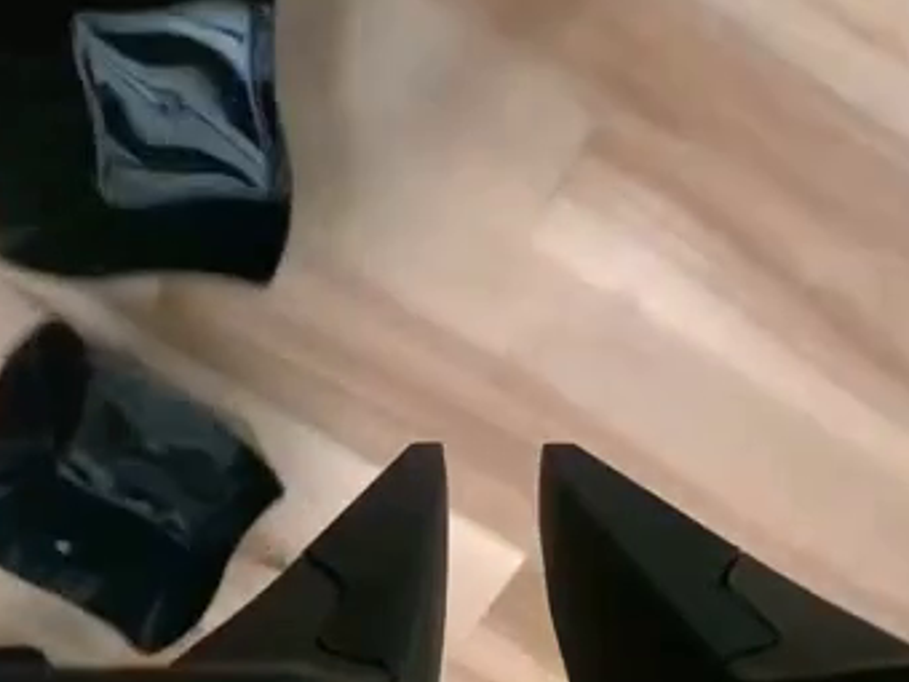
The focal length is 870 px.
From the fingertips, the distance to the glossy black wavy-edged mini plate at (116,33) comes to 7.0 in.
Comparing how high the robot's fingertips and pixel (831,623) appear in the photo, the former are higher.
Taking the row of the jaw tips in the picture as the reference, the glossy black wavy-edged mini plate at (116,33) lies above it.
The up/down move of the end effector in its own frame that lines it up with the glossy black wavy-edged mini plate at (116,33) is 1.9 in up.
